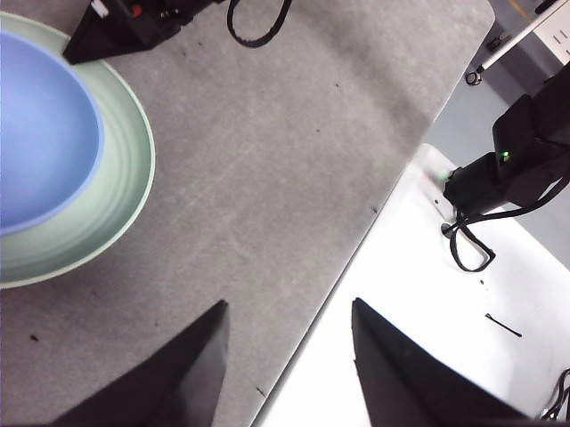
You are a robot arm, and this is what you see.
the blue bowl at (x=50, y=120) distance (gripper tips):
10.4 in
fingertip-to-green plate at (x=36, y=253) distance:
8.6 in
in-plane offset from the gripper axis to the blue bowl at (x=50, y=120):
left 6.9 in, then up 1.2 in
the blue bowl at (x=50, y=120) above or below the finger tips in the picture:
above
